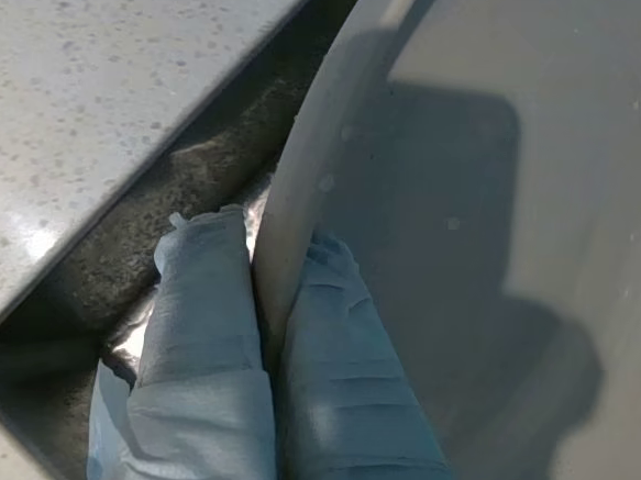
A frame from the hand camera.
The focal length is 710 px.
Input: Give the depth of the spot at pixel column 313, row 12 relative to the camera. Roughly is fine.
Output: 34 cm
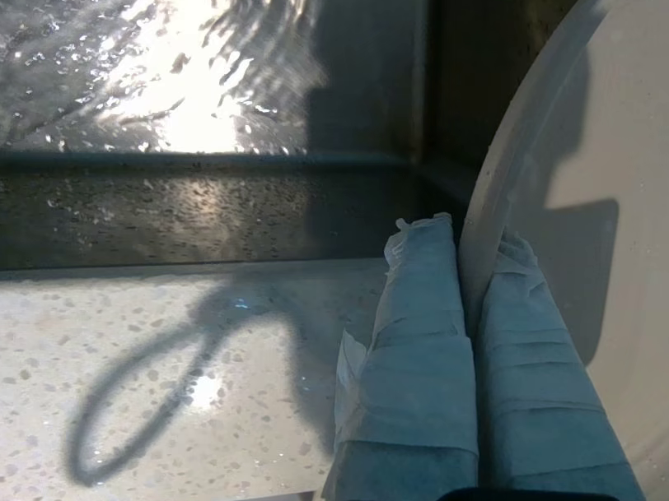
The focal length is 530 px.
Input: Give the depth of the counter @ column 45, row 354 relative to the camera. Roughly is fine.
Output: 20 cm
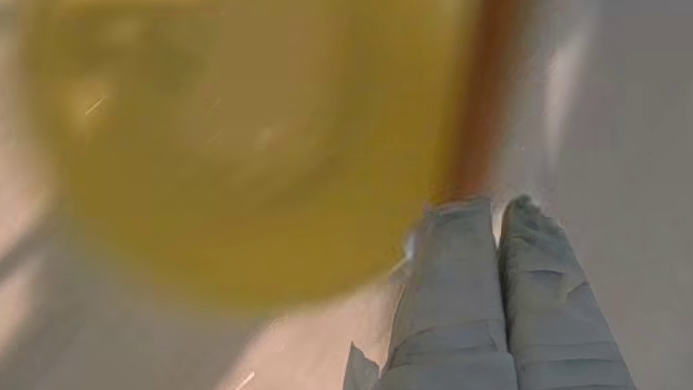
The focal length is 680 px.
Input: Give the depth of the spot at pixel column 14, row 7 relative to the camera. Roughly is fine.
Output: 21 cm
